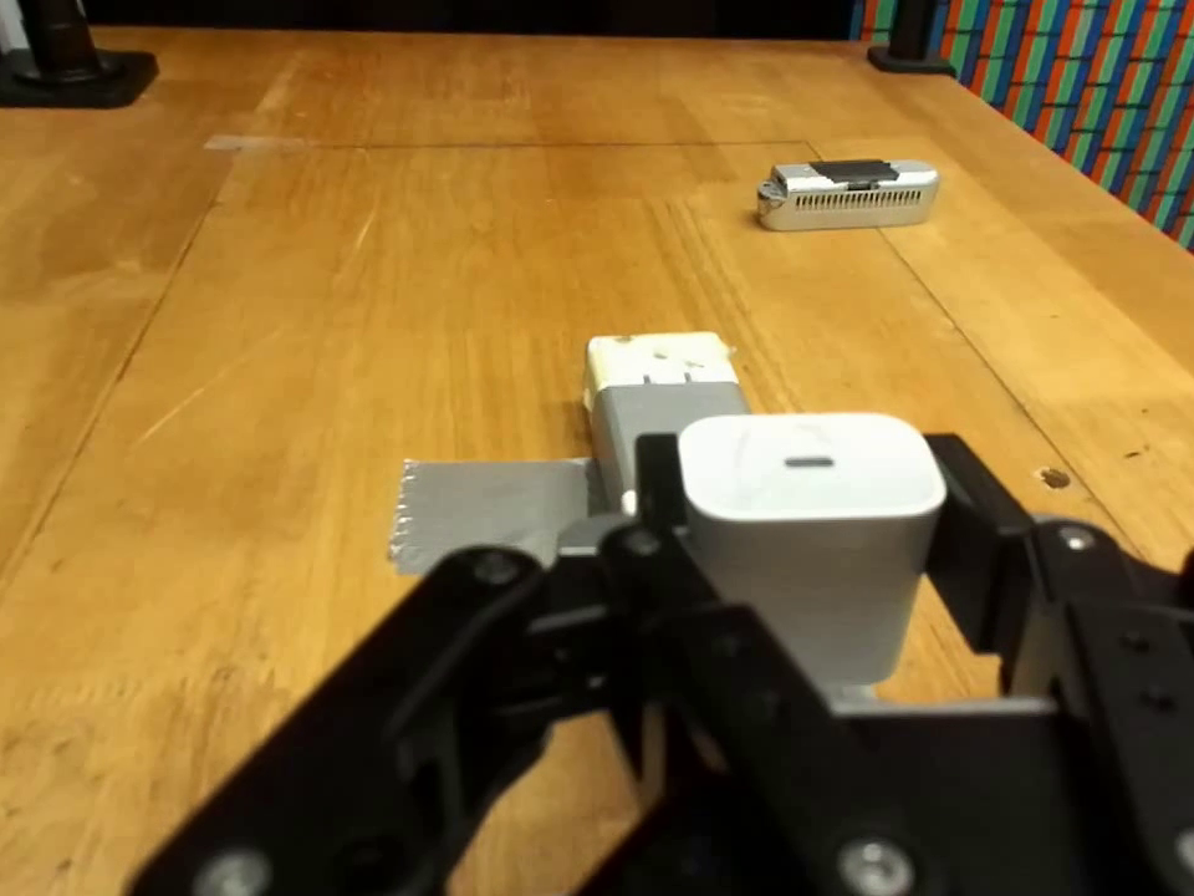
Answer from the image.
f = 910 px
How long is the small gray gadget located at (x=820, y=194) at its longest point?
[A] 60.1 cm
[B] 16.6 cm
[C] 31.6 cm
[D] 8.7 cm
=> D
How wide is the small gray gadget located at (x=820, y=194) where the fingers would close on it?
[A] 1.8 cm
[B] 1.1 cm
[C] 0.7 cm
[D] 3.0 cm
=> D
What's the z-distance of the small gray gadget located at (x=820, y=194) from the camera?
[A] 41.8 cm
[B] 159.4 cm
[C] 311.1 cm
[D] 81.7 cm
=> A
